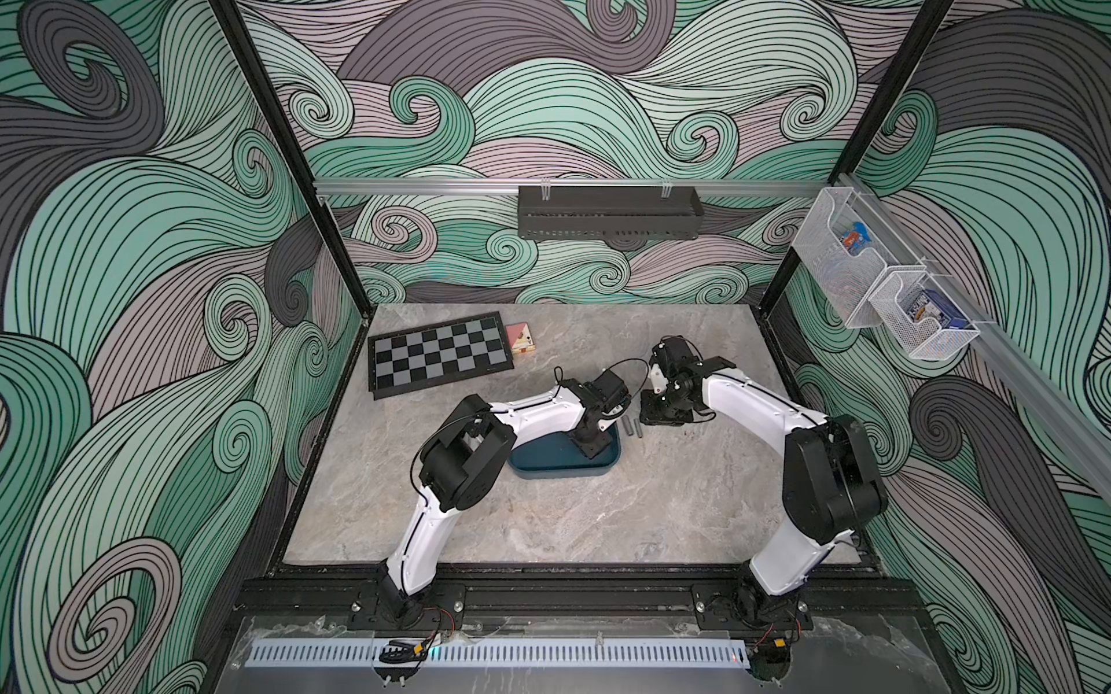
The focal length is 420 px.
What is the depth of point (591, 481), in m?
0.905
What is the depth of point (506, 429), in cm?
54.3
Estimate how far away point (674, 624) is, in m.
0.729
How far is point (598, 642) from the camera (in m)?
0.715
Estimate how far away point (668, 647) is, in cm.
71.5
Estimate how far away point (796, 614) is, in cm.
73.9
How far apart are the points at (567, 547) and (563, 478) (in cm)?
13.4
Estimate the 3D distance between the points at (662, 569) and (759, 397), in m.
0.446
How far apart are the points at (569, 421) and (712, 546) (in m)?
0.423
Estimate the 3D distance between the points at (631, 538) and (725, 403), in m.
0.373
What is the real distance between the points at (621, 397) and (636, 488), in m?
0.229
